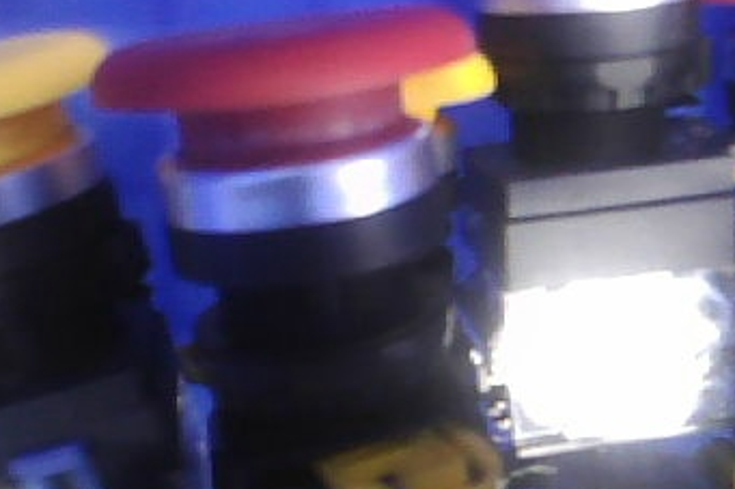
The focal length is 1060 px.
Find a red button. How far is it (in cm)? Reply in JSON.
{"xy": [300, 89], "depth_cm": 10.2}
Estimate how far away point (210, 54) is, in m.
0.10
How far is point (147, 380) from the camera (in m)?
0.12
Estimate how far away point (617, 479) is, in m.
0.13
